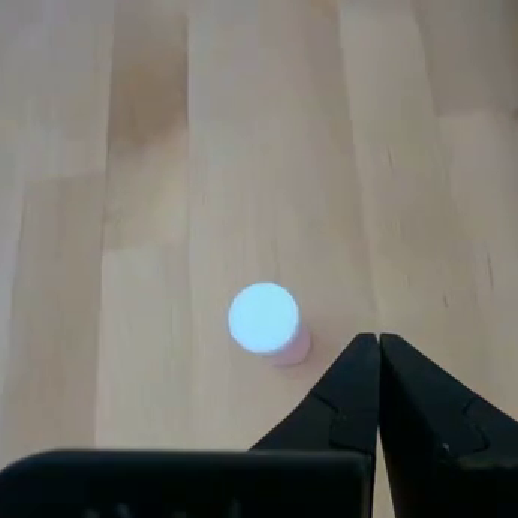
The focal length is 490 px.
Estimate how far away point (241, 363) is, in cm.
23.5
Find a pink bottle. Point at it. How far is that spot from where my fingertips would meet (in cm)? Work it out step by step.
Where the fingertips would meet: pixel (378, 359), depth ≈ 11.0 cm
Pink bottle: pixel (262, 324), depth ≈ 17.7 cm
Forward = object depth - fingertip depth = 17.7 - 11.0 = 6.7 cm
Right of the fingertips ≈ -3.6 cm
Down from the fingertips ≈ -0.1 cm
Total distance = √(forward² + right² + down²) = √(6.7² + (-3.6)² + (-0.1)²) = 7.6 cm
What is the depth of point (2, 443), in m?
0.231
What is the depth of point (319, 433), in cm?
6.3
